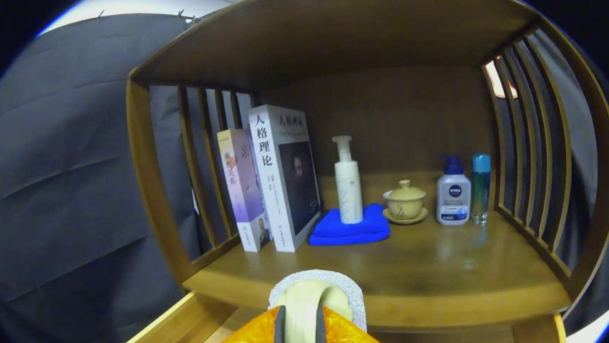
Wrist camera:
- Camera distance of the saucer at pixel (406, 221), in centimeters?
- 38.5 centimeters
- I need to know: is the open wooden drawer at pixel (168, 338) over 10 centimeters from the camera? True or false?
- true
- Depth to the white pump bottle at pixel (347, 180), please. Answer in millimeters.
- 414 millimeters
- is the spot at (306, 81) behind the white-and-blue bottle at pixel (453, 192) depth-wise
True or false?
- true
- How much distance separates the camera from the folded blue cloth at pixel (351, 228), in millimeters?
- 370 millimeters
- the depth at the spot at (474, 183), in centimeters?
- 33.9 centimeters
